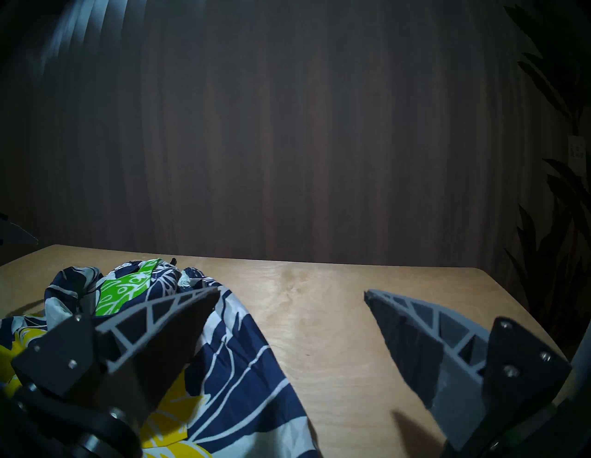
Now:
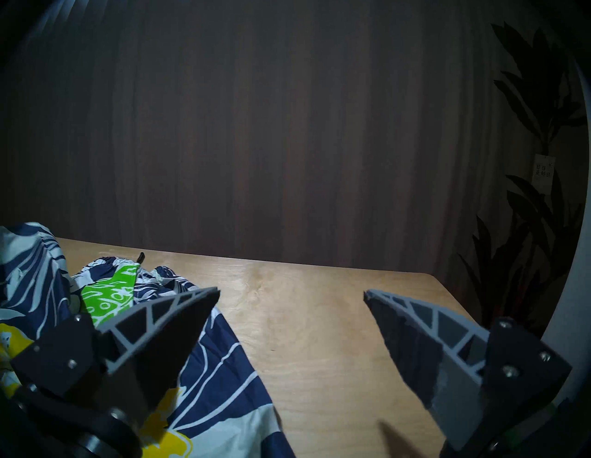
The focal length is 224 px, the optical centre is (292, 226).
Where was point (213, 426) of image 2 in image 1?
[238, 441]
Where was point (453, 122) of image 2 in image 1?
[485, 106]
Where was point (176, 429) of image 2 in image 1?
[196, 442]
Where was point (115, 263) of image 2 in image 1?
[140, 265]
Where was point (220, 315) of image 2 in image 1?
[248, 316]
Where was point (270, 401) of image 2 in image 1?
[303, 413]
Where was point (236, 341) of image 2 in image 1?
[264, 344]
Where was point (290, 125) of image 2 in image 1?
[315, 124]
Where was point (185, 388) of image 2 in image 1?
[209, 396]
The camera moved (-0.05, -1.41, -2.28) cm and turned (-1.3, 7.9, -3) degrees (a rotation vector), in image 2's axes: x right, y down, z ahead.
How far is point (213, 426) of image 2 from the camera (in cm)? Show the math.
In image 1: (238, 441)
Lens distortion: too large to triangulate
Depth by eye: about 14.6 cm
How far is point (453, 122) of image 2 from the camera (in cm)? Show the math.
In image 1: (485, 106)
Lens distortion: too large to triangulate
Depth by eye: about 79.3 cm
